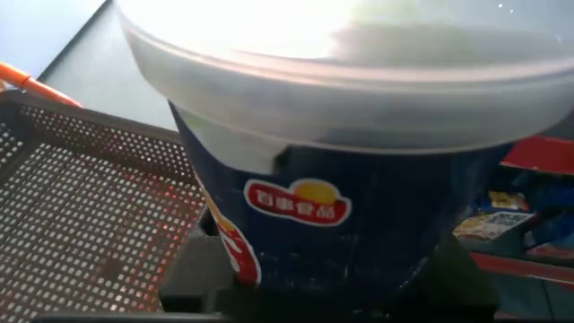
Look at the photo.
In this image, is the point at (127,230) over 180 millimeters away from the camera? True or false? true
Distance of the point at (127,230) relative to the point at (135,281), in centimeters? Straight line: 6.8 centimeters.
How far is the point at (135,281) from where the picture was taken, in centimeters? That's 35.7 centimeters.
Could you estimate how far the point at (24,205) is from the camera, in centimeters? Around 38.8 centimeters.
